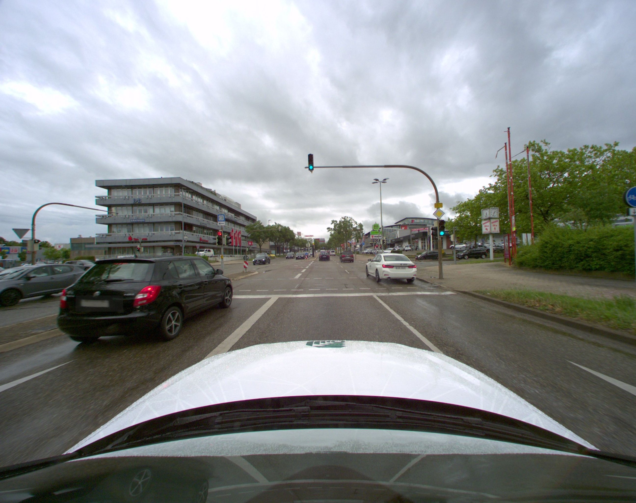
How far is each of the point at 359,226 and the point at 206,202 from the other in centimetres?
4025

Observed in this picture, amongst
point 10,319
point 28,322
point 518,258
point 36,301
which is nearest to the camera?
point 28,322

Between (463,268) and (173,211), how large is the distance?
54.1m

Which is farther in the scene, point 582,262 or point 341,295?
point 582,262

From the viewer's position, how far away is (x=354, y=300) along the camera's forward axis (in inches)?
287

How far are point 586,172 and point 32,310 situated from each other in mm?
37807

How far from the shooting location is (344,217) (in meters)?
56.8

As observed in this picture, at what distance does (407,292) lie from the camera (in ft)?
28.0

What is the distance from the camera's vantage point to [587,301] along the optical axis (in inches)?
213

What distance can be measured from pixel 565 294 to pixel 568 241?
6745mm

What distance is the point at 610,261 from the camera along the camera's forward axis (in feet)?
30.4

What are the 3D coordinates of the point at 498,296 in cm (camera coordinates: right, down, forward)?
(534, 139, 723)

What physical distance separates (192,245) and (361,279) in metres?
53.3

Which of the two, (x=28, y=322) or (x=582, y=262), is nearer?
(x=28, y=322)

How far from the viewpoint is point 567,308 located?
5.35 meters

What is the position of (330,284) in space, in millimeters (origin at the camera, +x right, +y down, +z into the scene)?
(387, 1530, 10915)

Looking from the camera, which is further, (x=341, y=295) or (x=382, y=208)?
(x=382, y=208)

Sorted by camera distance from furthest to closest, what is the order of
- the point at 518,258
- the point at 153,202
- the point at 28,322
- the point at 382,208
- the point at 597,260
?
the point at 153,202
the point at 382,208
the point at 518,258
the point at 597,260
the point at 28,322

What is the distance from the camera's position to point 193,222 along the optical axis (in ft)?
176

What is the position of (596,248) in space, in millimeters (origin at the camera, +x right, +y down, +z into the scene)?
(11416, -59, 9899)

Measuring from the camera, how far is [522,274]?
11.6m

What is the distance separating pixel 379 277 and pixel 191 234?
52.3m

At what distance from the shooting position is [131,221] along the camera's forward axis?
161ft
